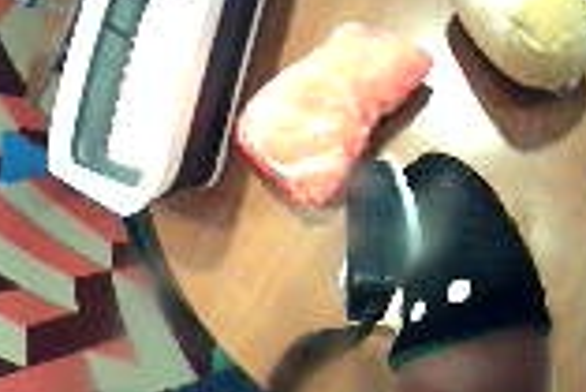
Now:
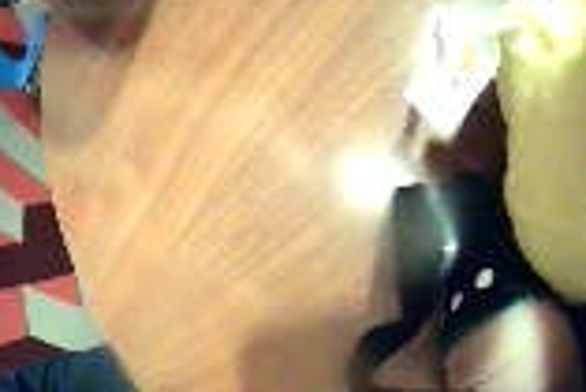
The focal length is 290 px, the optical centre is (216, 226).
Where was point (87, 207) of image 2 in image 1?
[216, 301]
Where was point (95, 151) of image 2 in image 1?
[217, 276]
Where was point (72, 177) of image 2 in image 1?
[203, 287]
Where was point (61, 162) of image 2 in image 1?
[193, 279]
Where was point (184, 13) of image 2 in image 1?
[256, 219]
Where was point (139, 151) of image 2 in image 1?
[245, 279]
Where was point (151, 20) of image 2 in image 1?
[238, 219]
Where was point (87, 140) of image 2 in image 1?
[210, 269]
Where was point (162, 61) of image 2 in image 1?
[249, 241]
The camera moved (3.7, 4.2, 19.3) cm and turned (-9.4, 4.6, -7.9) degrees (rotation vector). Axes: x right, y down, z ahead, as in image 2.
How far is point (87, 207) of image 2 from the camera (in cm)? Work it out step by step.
Match in image 1: (216, 301)
Lens distortion: too large to triangulate
Depth by eye ≈ 15.5 cm
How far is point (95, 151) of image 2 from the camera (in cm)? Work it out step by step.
Match in image 1: (217, 276)
Lens distortion: too large to triangulate
Depth by eye ≈ 15.1 cm
